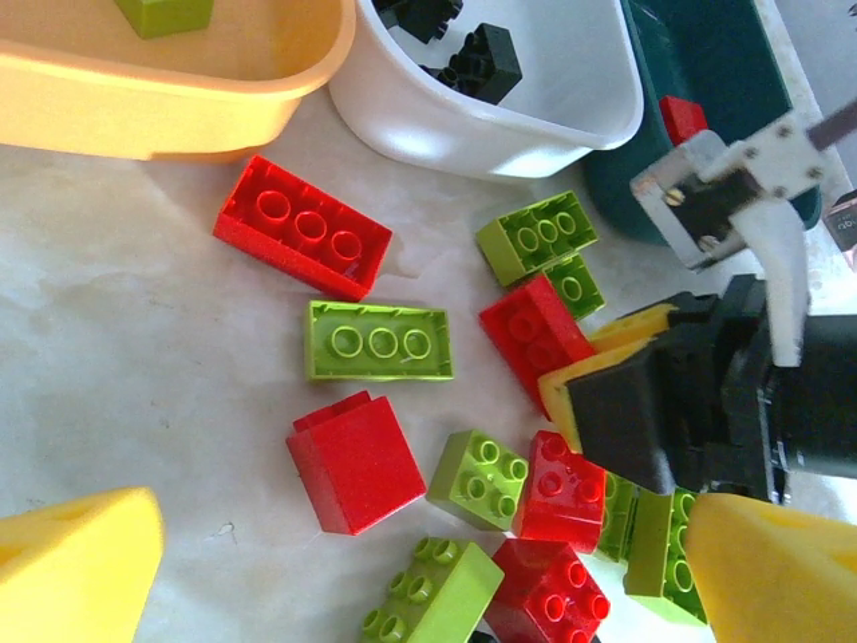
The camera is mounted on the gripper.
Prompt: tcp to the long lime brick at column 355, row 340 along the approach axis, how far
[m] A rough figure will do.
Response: 0.12 m.

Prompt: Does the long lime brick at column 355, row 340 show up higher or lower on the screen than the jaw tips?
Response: In the picture, the long lime brick at column 355, row 340 appears higher than the jaw tips.

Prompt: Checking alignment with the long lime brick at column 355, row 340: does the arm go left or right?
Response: For the long lime brick at column 355, row 340, it's left.

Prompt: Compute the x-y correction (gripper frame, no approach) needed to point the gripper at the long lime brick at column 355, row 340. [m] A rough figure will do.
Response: Move the gripper 0.03 m to the left and 0.03 m down.

